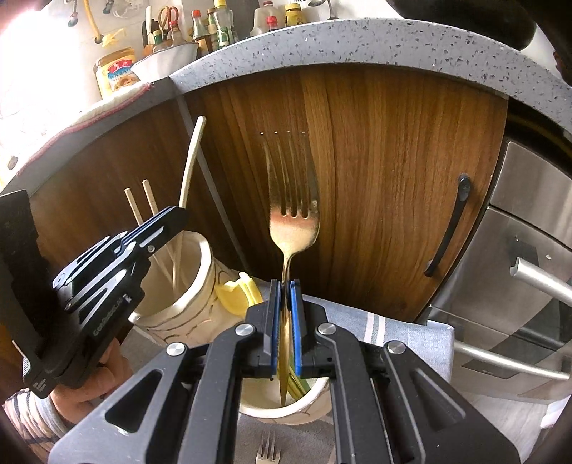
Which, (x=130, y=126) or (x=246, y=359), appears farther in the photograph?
(x=130, y=126)

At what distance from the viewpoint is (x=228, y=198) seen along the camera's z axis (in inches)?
18.04

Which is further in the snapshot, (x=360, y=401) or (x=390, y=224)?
(x=390, y=224)

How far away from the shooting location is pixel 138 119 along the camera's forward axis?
0.276 metres

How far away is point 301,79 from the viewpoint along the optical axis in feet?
0.640

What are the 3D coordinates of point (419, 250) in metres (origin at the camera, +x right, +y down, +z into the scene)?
(0.178, 0.021, 0.249)

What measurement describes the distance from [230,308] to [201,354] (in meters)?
0.066

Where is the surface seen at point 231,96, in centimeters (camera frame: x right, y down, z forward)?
(-7.5, -19.7, 26.4)

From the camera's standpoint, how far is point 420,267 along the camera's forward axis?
0.265m

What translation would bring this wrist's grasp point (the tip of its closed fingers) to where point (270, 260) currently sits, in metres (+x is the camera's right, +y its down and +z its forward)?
(-0.032, 0.028, 0.402)

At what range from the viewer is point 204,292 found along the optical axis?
0.125 m

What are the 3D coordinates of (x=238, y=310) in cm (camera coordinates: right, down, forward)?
(-2.9, 5.0, 13.6)

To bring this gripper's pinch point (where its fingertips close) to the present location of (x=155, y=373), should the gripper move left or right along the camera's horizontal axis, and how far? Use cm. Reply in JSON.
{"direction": "left", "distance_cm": 4.3}

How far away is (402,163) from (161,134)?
0.382m

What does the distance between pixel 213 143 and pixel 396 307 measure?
1.481 feet

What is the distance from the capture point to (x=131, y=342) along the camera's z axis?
0.248 m

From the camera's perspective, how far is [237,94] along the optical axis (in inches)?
10.11

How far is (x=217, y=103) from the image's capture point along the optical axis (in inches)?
11.35

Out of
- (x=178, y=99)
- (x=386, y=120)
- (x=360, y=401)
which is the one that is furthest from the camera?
(x=178, y=99)

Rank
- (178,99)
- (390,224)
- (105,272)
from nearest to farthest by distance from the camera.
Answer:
(105,272)
(390,224)
(178,99)

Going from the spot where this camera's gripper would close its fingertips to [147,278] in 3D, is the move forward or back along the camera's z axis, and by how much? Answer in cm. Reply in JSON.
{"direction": "forward", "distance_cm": 2.3}

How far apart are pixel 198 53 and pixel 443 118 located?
2.055ft

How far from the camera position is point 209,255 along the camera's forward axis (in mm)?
139

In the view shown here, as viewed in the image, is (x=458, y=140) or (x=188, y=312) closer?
(x=188, y=312)

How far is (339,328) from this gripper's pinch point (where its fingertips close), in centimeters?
5.5

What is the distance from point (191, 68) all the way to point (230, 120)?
0.107m

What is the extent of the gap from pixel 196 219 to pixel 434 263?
1.474 ft
